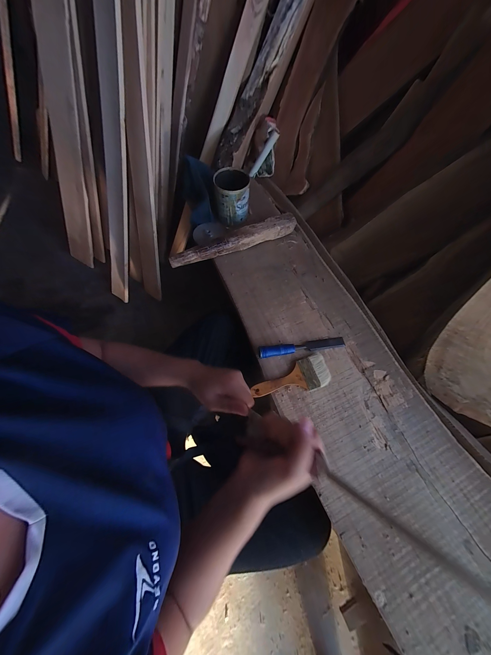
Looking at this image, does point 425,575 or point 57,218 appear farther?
point 57,218

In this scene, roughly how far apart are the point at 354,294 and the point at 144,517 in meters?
0.646

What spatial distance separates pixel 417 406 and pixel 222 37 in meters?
1.130

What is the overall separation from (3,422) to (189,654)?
2.474ft

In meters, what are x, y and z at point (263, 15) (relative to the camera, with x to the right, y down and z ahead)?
(0.047, -0.833, 0.564)

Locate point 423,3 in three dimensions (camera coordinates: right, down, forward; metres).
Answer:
(0.461, -0.837, 0.546)

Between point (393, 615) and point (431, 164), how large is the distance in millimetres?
882

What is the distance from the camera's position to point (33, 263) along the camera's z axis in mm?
881

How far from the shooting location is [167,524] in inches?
9.28

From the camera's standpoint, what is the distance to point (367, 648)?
0.515 meters

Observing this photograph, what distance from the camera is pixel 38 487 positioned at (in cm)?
15.8

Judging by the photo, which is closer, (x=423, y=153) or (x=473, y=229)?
(x=473, y=229)

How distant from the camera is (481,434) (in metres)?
0.528

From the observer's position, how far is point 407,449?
0.441 meters

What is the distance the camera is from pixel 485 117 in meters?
0.431

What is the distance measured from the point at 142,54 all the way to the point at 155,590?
0.943 meters

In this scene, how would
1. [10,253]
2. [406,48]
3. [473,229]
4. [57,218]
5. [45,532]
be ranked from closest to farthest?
1. [45,532]
2. [473,229]
3. [406,48]
4. [10,253]
5. [57,218]

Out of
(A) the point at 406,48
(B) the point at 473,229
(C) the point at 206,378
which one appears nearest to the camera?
(C) the point at 206,378

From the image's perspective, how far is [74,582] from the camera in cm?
15.0

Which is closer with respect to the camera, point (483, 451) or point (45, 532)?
point (45, 532)

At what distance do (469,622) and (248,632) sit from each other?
47.2 centimetres

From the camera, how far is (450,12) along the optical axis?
1.747ft

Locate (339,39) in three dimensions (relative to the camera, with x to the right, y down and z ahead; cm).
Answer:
(28.8, -88.7, 64.9)
